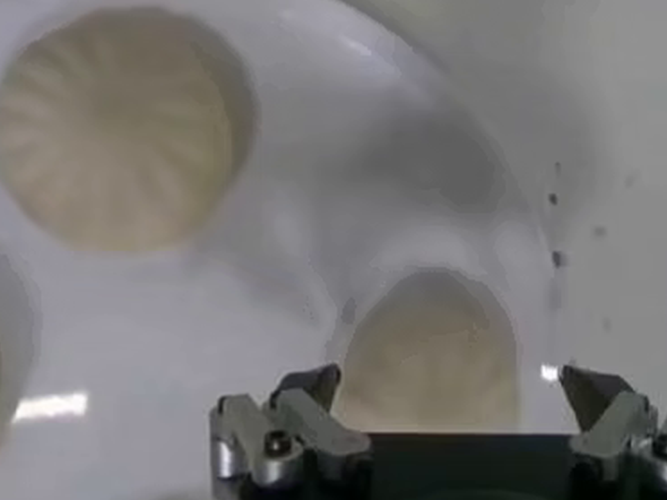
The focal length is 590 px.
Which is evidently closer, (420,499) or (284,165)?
(420,499)

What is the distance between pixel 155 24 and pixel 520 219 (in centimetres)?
17.2

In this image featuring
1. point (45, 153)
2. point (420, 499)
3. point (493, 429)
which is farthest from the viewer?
point (493, 429)

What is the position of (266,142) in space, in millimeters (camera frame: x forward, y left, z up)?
(248, 26, 44)

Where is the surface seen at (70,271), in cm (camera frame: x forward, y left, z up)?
(23.7, 9.7, -0.8)

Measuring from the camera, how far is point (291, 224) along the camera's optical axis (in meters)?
0.252

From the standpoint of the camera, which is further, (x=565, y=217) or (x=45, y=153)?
(x=565, y=217)

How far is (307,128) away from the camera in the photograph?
0.249 m

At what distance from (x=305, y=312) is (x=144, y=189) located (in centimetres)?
8.0

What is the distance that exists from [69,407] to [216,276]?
7.1 centimetres

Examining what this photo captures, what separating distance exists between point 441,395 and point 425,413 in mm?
10

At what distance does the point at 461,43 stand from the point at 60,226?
7.33 inches

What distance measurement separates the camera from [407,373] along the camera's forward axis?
252 millimetres

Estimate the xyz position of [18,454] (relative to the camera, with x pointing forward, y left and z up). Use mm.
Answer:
(235, 113, -74)

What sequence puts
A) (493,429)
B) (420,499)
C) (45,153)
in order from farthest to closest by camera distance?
(493,429), (45,153), (420,499)

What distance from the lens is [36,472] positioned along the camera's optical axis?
0.236m

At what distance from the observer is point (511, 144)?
274 mm

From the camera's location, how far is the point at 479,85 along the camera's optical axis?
0.888 feet

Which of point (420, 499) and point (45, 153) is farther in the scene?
point (45, 153)

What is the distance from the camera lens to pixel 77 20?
22.6cm

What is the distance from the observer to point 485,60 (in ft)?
0.890

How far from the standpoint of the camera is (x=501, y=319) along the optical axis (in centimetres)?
26.8

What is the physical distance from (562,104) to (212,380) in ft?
0.680
